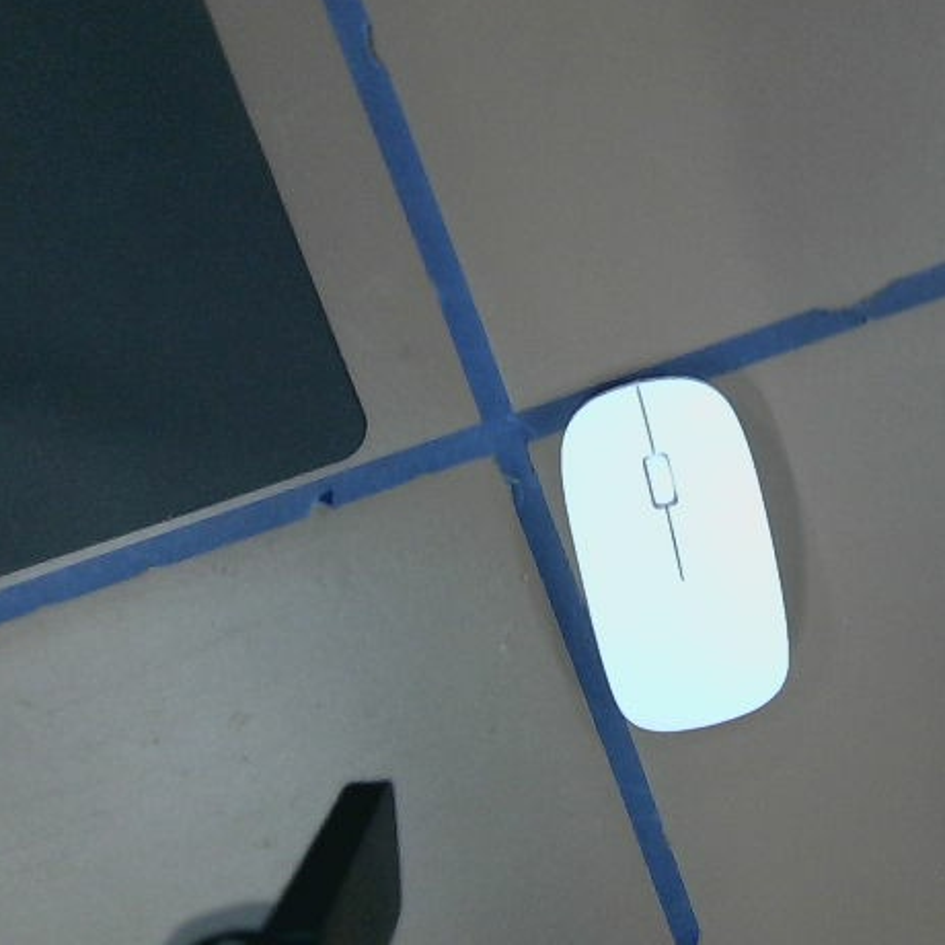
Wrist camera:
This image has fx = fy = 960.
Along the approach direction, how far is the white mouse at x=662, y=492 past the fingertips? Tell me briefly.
12.6 centimeters or so.

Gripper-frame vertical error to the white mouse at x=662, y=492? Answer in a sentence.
Move the gripper 3.2 centimeters up.

